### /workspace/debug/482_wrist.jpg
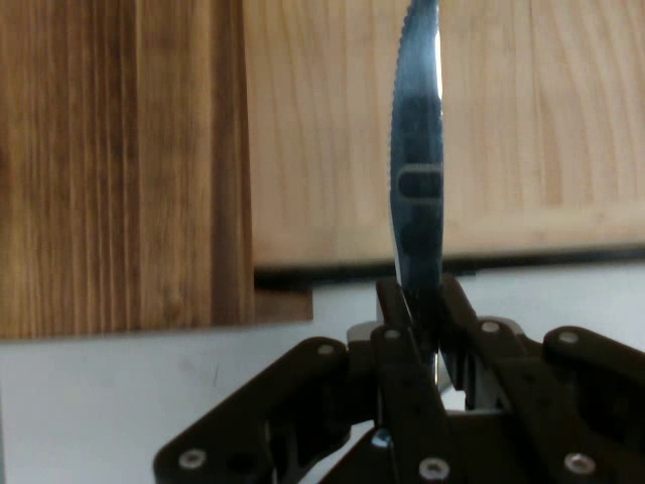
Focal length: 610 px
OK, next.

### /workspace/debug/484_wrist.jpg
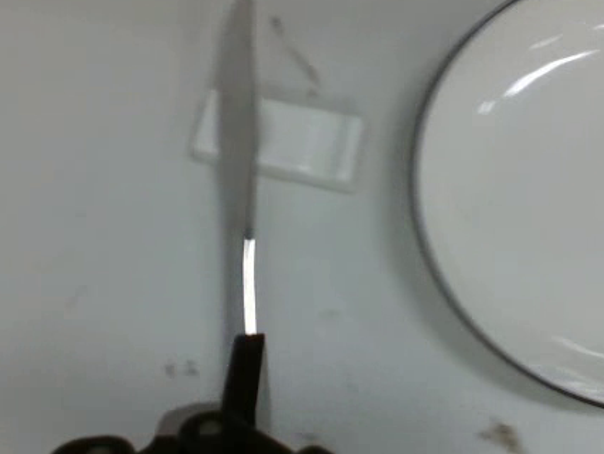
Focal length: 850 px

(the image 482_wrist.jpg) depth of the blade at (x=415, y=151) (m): 0.169
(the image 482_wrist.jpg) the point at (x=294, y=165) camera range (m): 0.388
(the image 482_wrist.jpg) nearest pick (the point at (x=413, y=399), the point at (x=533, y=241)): point at (x=413, y=399)
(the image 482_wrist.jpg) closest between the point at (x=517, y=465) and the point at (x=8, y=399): point at (x=517, y=465)
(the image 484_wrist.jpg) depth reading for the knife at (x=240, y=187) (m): 0.389
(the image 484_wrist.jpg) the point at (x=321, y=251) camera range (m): 0.377
